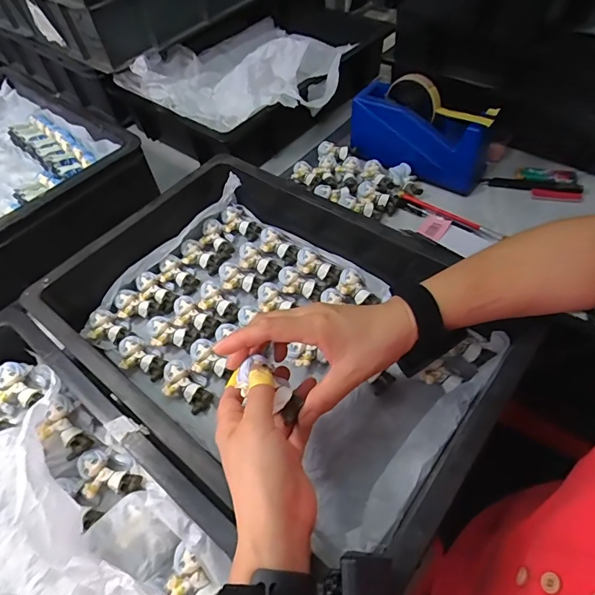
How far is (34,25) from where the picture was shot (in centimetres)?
70.3

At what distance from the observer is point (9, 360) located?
0.43 metres

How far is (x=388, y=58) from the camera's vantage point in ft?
1.93

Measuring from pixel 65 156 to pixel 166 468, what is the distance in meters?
0.50

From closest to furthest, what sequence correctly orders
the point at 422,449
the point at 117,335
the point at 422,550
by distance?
the point at 422,550 → the point at 422,449 → the point at 117,335

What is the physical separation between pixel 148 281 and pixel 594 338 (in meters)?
0.51

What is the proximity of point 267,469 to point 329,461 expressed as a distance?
15.8 centimetres

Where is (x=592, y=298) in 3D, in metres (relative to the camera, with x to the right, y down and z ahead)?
(0.234, 0.001, 0.332)

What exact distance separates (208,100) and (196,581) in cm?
65.4

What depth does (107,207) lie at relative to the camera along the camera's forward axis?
55.8 cm

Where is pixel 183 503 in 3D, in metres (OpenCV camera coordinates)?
(-0.084, 0.151, 0.306)

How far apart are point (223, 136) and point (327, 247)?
0.747ft

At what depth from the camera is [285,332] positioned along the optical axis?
30.8 cm

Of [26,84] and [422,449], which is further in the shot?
[26,84]

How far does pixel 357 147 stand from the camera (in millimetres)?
600

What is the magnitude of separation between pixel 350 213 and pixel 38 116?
1.793 ft

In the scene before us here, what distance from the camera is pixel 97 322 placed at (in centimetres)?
48.6

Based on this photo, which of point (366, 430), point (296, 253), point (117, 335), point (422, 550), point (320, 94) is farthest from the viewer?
point (320, 94)

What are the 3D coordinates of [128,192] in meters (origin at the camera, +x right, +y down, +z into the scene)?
(-0.233, -0.144, 0.571)

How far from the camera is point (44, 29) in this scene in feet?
2.28

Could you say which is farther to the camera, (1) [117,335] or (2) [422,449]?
(1) [117,335]

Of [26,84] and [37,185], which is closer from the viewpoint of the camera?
[37,185]

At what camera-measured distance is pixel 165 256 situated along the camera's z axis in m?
0.53
